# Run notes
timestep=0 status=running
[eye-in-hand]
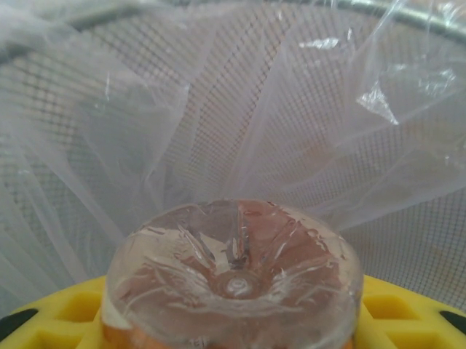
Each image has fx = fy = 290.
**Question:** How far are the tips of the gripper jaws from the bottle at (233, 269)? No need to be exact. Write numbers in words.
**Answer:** Three centimetres.

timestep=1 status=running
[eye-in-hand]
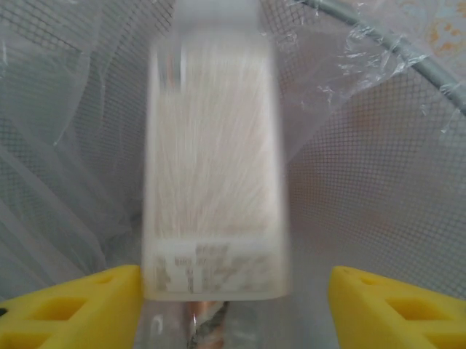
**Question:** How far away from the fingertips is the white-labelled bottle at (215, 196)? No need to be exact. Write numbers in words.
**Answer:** Three centimetres.

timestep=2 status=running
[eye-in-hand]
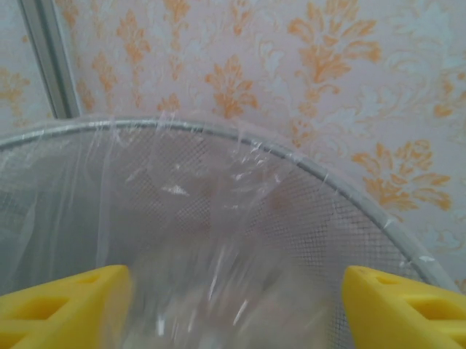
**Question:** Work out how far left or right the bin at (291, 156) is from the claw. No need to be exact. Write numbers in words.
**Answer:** Four centimetres right.

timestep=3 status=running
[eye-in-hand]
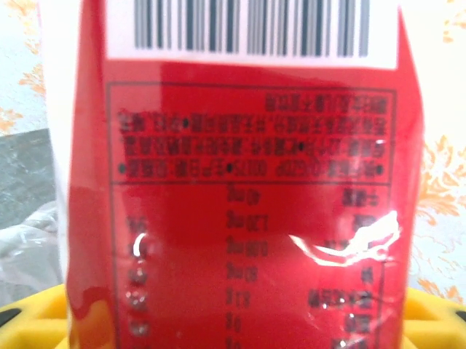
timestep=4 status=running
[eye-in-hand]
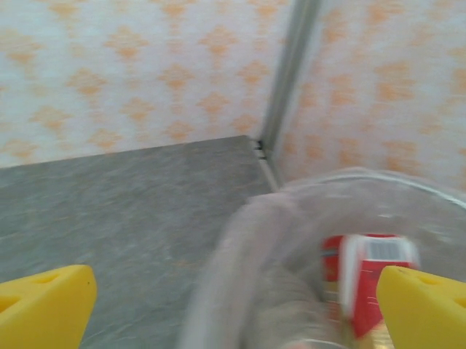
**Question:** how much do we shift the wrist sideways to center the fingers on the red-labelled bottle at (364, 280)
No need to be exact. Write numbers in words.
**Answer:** Nine centimetres right.

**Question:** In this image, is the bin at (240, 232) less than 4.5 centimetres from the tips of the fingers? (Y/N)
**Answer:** N.

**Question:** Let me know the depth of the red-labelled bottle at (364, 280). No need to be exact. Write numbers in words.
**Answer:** Twenty-one centimetres.

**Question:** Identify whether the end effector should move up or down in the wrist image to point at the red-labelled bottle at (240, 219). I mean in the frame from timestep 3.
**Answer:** Up.

